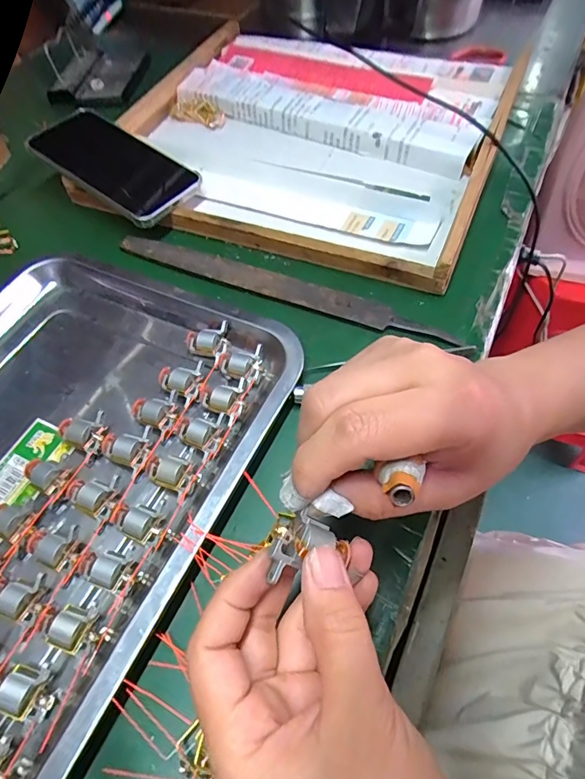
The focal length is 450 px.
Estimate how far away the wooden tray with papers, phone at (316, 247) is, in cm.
45.7
